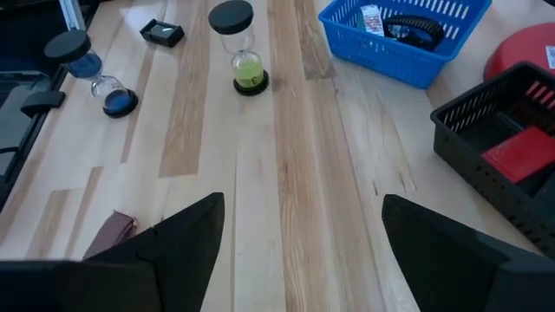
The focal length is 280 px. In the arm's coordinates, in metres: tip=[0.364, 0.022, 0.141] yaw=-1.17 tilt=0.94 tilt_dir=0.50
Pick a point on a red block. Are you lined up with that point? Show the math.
Red block: at (519, 157)
Where the gripper would land, going straight down: (316, 277)
Gap right in the picture ≈ 0.185 m
Gap up in the picture ≈ 0.090 m
Picture right, in the arm's axes = (cos(yaw), sin(yaw)) = (cos(-1.17), sin(-1.17)) = (0.390, -0.921)
Picture up, in the arm's axes = (-sin(yaw), cos(yaw)) = (0.921, 0.390)
Move = gap right × picture right + gap up × picture up = 0.185 × (0.390, -0.921) + 0.090 × (0.921, 0.390) = (0.155, -0.135) m
Target = tip + move = (0.364, 0.022) + (0.155, -0.135) = (0.519, -0.113) m
Length of the move = √(0.155² + (-0.135)²) = 0.206 m
Lined up (within 0.02 m)? 0.206 ≥ 0.02, so no
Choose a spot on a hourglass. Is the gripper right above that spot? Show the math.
Hourglass: at (68, 50)
Where the gripper would land, going straight down: (316, 277)
Gap right in the picture ≈ -0.237 m
Gap up in the picture ≈ 0.206 m
Picture right, in the arm's axes = (cos(yaw), sin(yaw)) = (cos(-1.17), sin(-1.17)) = (0.390, -0.921)
Picture up, in the arm's axes = (-sin(yaw), cos(yaw)) = (0.921, 0.390)
Move = gap right × picture right + gap up × picture up = -0.237 × (0.390, -0.921) + 0.206 × (0.921, 0.390) = (0.097, 0.299) m
Target = tip + move = (0.364, 0.022) + (0.097, 0.299) = (0.461, 0.321) m
Length of the move = √(0.097² + 0.299²) = 0.314 m
Lined up (within 0.02 m)? 0.314 ≥ 0.02, so no
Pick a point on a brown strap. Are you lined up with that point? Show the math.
Brown strap: at (116, 232)
Where the gripper would land, going straight down: (316, 277)
Gap right in the picture ≈ -0.181 m
Gap up in the picture ≈ 0.039 m
Picture right, in the arm's axes = (cos(yaw), sin(yaw)) = (cos(-1.17), sin(-1.17)) = (0.390, -0.921)
Picture up, in the arm's axes = (-sin(yaw), cos(yaw)) = (0.921, 0.390)
Move = gap right × picture right + gap up × picture up = -0.181 × (0.390, -0.921) + 0.039 × (0.921, 0.390) = (-0.035, 0.182) m
Target = tip + move = (0.364, 0.022) + (-0.035, 0.182) = (0.329, 0.204) m
Length of the move = √((-0.035)² + 0.182²) = 0.185 m
Lined up (within 0.02 m)? 0.185 ≥ 0.02, so no
